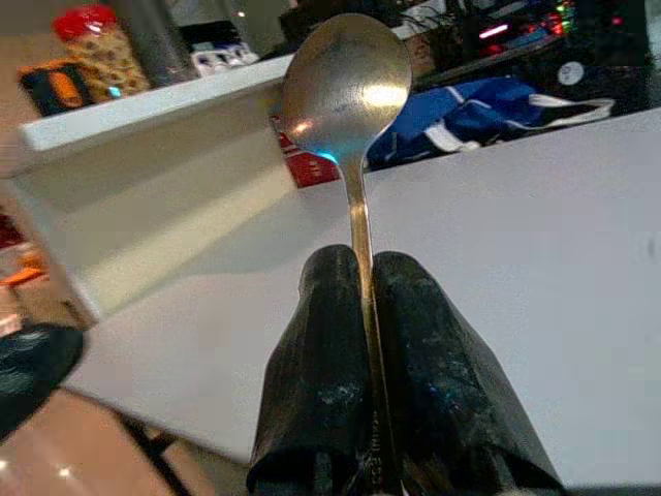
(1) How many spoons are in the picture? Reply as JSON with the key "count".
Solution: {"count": 1}
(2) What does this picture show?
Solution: A robot gripper with black fingers is holding a metal spoon over a white tabletop.
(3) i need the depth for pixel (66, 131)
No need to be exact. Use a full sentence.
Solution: Pixel (66, 131) appears at a camera distance of 48 cm.
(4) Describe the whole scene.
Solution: Two black gripper fingers hold a metal spoon upright by its handle above a plain white surface. Behind it are a raised pale ledge with several objects on it, a blue and white fabric item, and some dark equipment with small colored lights. Part of another dark object shows at the left edge, above a shiny floor.
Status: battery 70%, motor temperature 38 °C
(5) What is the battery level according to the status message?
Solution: 70%
